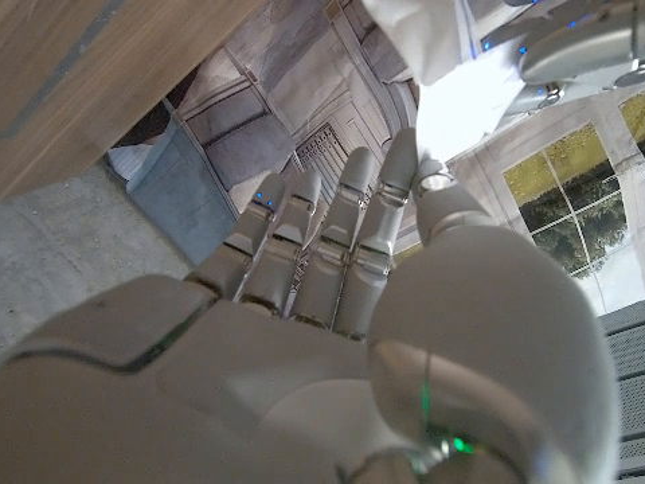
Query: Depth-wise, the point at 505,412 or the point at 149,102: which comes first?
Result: It's the point at 505,412.
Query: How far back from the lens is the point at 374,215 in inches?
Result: I'd say 5.0 inches.
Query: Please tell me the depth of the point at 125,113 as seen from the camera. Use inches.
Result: Somewhere near 22.1 inches.
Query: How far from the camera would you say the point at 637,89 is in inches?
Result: Roughly 17.8 inches from the viewpoint.
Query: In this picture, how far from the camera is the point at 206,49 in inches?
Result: It's about 21.1 inches away.
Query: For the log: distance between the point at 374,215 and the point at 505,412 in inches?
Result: They're about 3.8 inches apart.
